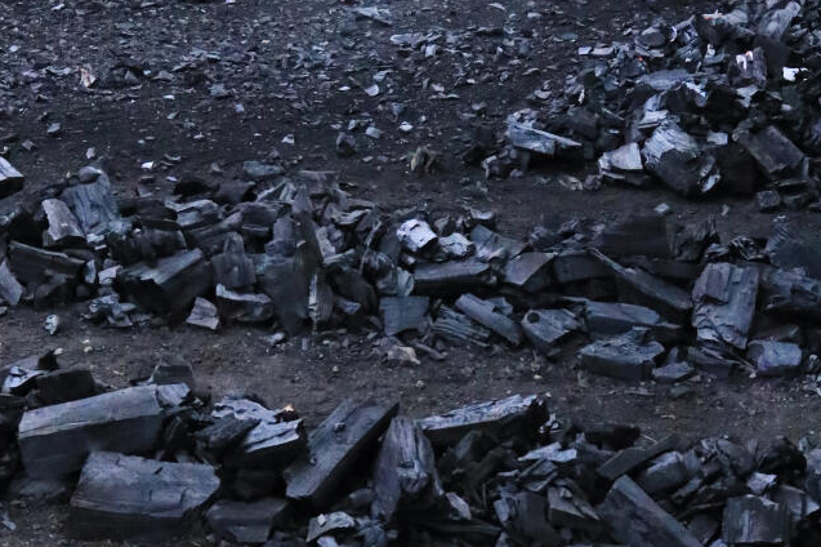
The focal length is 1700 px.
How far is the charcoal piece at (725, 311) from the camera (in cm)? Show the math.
Opposite edges: (726, 263), (726, 347)
True size ≈ 19.0 cm
Size in the image = 347 - 263 = 84 px
Distance from the camera = focal length · true size / size in the image = 1700 · 19.0 / 84 = 384.5 cm
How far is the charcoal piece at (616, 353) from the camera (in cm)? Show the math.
Opposite edges: (580, 366), (664, 350)
True size ≈ 18.5 cm
Size in the image = √((664 - 580)² + (366 - 350)²) = 86 px
Distance from the camera = focal length · true size / size in the image = 1700 · 18.5 / 86 = 365.7 cm
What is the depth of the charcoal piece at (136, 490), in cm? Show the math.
Opposite edges: (73, 492), (218, 495)
True size ≈ 27.2 cm
Size in the image = √((218 - 73)² + (495 - 492)²) = 145 px
Distance from the camera = focal length · true size / size in the image = 1700 · 27.2 / 145 = 318.9 cm
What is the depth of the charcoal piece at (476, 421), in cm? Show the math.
Opposite edges: (422, 432), (546, 407)
True size ≈ 24.9 cm
Size in the image = √((546 - 422)² + (432 - 407)²) = 126 px
Distance from the camera = focal length · true size / size in the image = 1700 · 24.9 / 126 = 336.0 cm
